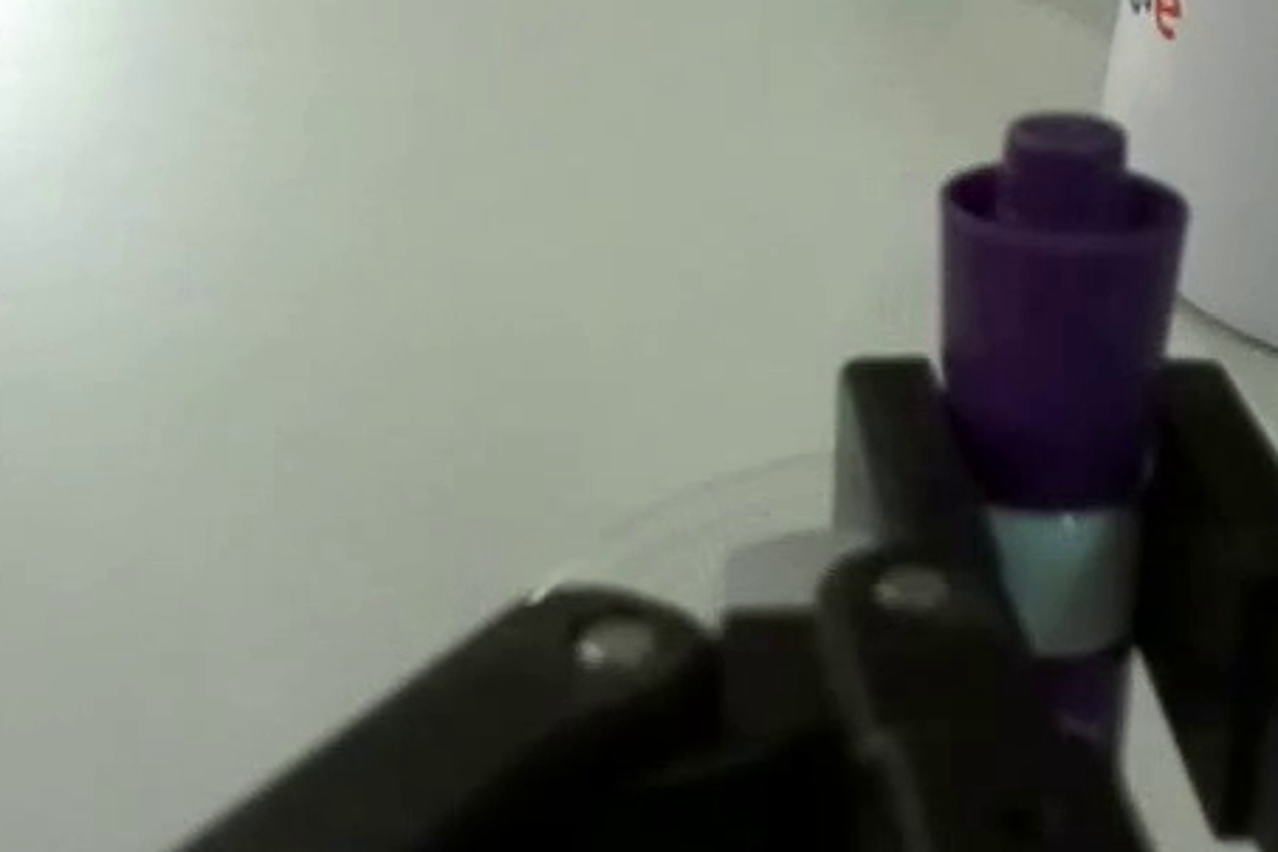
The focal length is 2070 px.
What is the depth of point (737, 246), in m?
0.35
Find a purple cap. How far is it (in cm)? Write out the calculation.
Position in the image: (1053, 221)
Edge pixels: (1059, 509), (1066, 114)
Size in pixels = √((1066 - 1059)² + (509 - 114)²) = 395 px
Actual size ≈ 3.0 cm
Depth = focal length · actual size / size in pixels = 2070 · 3.0 / 395 = 15.7 cm
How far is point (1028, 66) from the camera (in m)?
0.39
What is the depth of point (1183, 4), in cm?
31.7
